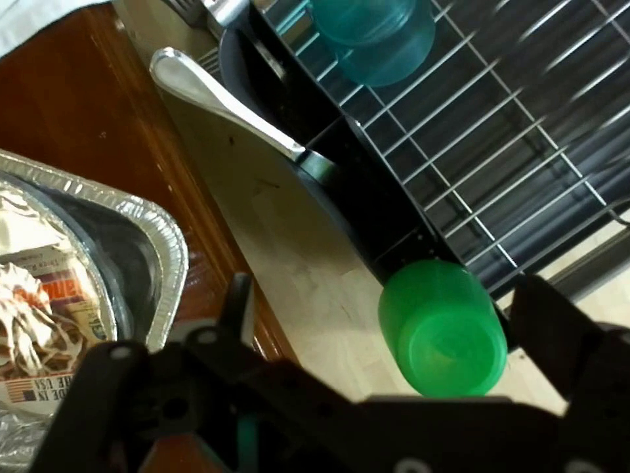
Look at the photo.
Input: The silver handle at 223,101 and the dark utensil holder at 351,190: which of them is farther from the lens?
Output: That would be the dark utensil holder.
Input: How far away does the surface at 549,60 sit from the point where this was shot?
Output: I'd estimate 416mm.
Input: From the camera's point of view, which is nearer: the surface at 476,111 or the surface at 70,288?
Output: I'd say the surface at 70,288.
Input: I'd like the distance from the camera to the surface at 344,106.
Output: Maybe 445mm.
Input: So how far away from us is the surface at 452,182 in this picture?
Output: I'd estimate 444mm.
Input: How far away does the surface at 188,388 sit from the point where this was shot?
Output: 111mm from the camera.
Input: Let me know the depth of the surface at 442,359.
Output: I'd say 261mm.
